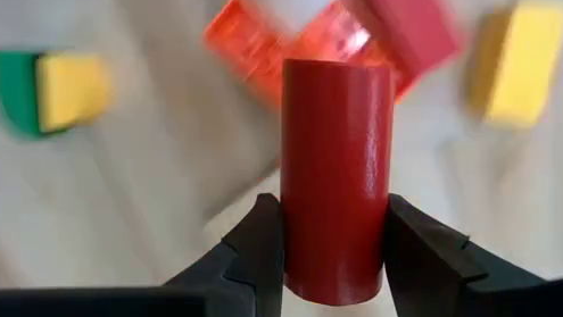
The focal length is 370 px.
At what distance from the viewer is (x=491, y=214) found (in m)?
0.24

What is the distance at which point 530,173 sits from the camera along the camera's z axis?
0.779ft

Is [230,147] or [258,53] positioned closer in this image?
[258,53]

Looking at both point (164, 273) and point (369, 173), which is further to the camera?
point (164, 273)

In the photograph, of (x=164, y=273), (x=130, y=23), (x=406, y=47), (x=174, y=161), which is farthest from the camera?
(x=164, y=273)

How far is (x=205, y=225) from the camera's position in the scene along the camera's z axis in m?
0.25

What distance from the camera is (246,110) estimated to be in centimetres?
23.1

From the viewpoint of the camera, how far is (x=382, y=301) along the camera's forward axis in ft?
0.87

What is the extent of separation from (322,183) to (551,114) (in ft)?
0.70

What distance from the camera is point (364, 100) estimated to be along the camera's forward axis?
8.9 centimetres

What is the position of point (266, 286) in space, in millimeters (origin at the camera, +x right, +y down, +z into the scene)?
(-3, 26, 76)

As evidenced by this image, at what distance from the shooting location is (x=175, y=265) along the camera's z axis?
0.26 m

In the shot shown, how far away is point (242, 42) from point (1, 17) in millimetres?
144

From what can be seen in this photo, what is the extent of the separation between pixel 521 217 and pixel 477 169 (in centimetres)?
4.9

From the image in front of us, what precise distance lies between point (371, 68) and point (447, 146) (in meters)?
0.17

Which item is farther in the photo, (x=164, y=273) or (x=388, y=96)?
(x=164, y=273)

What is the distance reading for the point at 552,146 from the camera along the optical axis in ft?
0.76

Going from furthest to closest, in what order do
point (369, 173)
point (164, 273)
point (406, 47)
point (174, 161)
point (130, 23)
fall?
point (164, 273)
point (174, 161)
point (130, 23)
point (406, 47)
point (369, 173)

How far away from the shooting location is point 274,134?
23.4 cm

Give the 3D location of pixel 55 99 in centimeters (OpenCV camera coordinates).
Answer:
(-11.9, -3.1, 20.0)

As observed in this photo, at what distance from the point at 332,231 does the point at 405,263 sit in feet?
0.06

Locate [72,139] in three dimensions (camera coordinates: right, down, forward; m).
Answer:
(-0.131, -0.012, 0.237)

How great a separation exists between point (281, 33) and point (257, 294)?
0.16 metres
